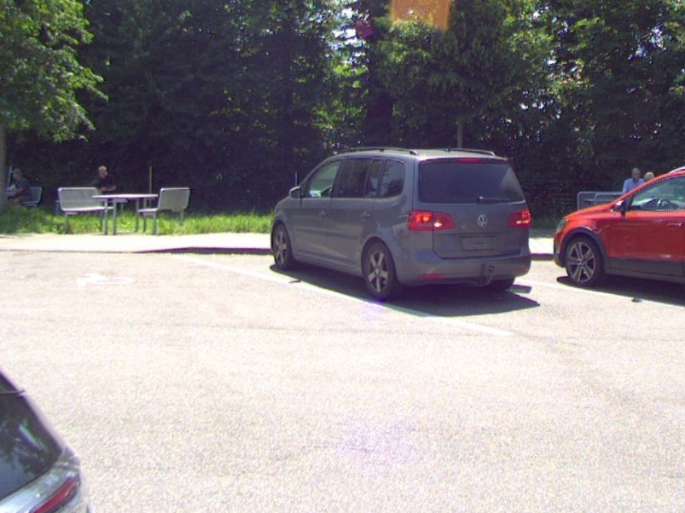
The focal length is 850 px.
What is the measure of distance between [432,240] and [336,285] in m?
1.80

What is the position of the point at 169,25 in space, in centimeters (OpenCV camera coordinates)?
(-563, -722, 2698)

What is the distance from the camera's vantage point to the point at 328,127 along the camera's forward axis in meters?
31.1

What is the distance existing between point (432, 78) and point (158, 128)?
1234cm

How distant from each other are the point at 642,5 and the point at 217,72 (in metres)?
13.6

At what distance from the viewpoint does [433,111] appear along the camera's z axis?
18659 millimetres

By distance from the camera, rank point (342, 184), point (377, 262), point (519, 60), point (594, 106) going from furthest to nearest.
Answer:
point (594, 106) > point (519, 60) > point (342, 184) > point (377, 262)

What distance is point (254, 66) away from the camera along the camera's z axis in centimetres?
2753

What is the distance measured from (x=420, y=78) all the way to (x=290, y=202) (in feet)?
25.4

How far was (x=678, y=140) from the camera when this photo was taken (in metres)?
22.9

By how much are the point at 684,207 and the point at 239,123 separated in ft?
80.9

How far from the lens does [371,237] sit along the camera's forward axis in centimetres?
954

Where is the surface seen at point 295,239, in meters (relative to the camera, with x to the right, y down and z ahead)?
(-0.62, -0.23, 11.18)

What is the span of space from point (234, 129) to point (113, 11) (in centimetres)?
652

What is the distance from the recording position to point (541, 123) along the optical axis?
80.0ft

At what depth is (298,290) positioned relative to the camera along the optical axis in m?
9.81

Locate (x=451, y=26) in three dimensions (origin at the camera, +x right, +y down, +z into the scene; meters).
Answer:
(2.31, -4.68, 17.49)

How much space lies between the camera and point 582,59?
88.2 ft

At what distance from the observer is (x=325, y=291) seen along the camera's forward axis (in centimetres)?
961

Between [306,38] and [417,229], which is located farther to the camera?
[306,38]

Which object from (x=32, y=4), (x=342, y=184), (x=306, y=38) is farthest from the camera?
(x=306, y=38)

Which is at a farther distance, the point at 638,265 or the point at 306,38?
the point at 306,38

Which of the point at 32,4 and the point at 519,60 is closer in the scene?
the point at 519,60
